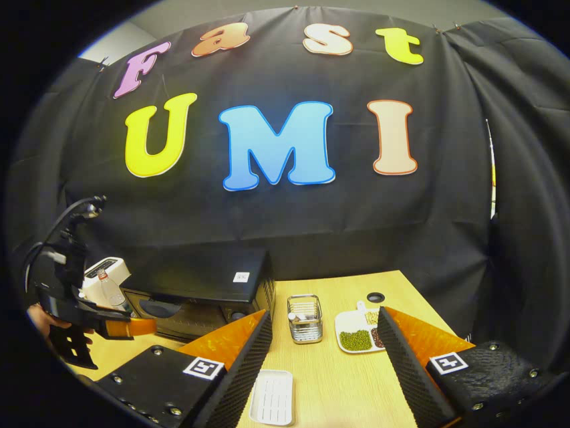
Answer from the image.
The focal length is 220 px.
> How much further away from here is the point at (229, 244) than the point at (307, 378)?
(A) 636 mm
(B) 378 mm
(B) 378 mm
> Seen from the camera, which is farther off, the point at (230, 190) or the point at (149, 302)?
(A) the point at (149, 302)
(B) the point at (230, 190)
(B) the point at (230, 190)
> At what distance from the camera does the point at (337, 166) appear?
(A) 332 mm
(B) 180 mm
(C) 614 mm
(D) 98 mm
(C) 614 mm
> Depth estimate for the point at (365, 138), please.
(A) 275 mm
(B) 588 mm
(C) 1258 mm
(B) 588 mm
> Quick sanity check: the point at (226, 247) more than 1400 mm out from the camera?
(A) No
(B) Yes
(A) No
